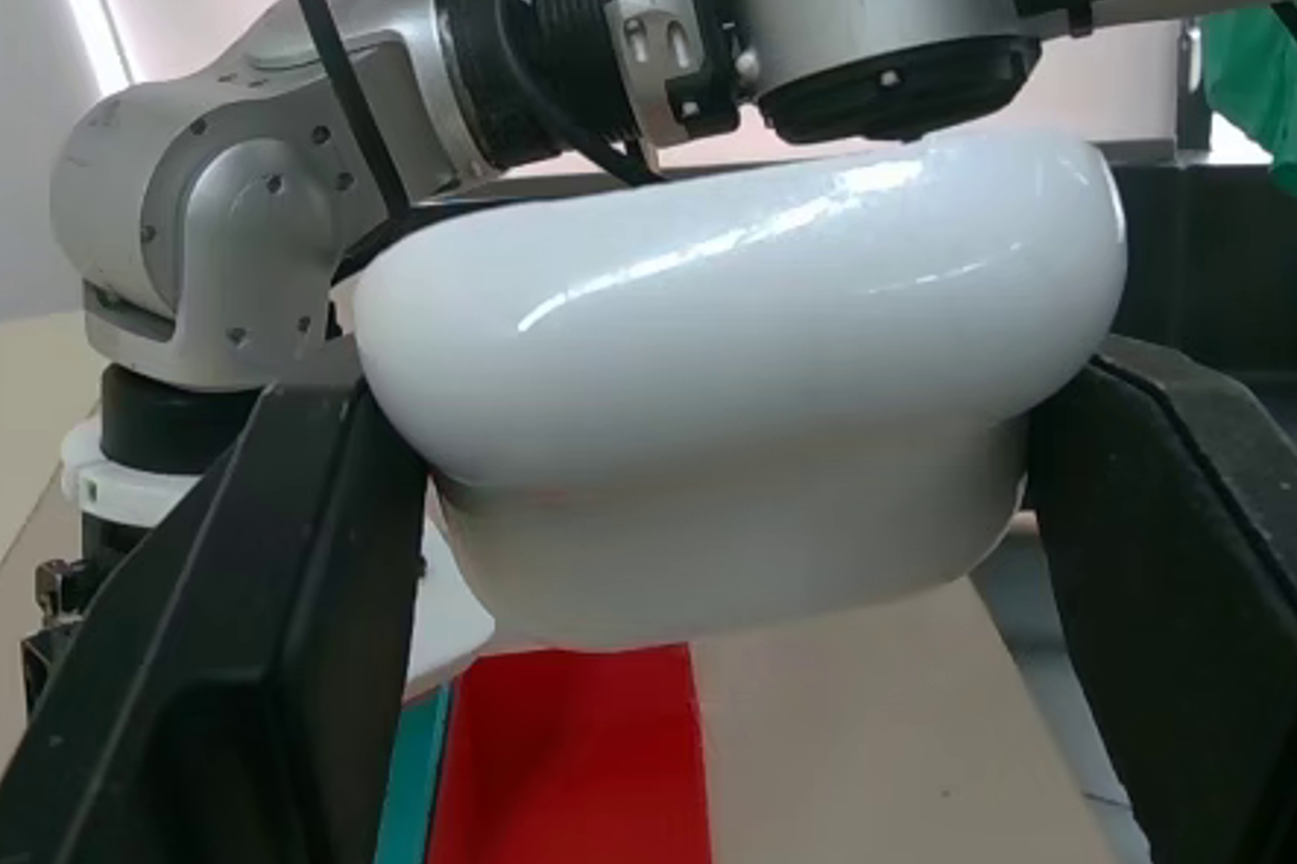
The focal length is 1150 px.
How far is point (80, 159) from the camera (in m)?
0.249
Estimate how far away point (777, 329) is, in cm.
7.6
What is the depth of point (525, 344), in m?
0.076
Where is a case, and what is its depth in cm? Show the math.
Location: (742, 379)
Endpoints: (422, 450), (1096, 344)
Apparent size = √((1096 − 422)² + (450 − 344)²) = 682 px
Real size ≈ 4.7 cm
Distance = focal length × real size ÷ apparent size = 1150 × 4.7 ÷ 682 = 7.9 cm
